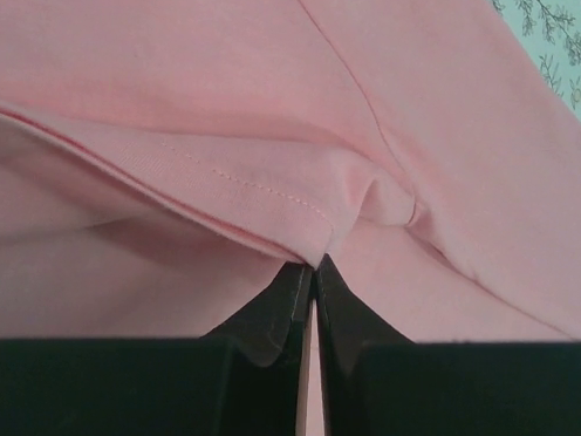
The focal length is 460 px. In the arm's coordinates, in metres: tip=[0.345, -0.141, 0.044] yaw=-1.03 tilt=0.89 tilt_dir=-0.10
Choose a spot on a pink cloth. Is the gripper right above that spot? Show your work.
Pink cloth: pixel (301, 220)
Going straight down, the gripper lands at: (276, 246)
Error right in the picture ≈ 0.000 m
Error up in the picture ≈ 0.013 m
Picture right, in the arm's axes = (cos(yaw), sin(yaw)) = (cos(-1.03), sin(-1.03)) = (0.515, -0.857)
Picture up, in the arm's axes = (-sin(yaw), cos(yaw)) = (0.857, 0.515)
Move = error right · picture right + error up · picture up = 0.000 · (0.515, -0.857) + 0.013 · (0.857, 0.515) = (0.011, 0.007) m
Target = tip + move = (0.345, -0.141) + (0.011, 0.007) = (0.356, -0.134) m
Length of the move = √(0.011² + 0.007²) = 0.013 m
Lined up (within 0.02 m)? 0.013 < 0.02, so yes
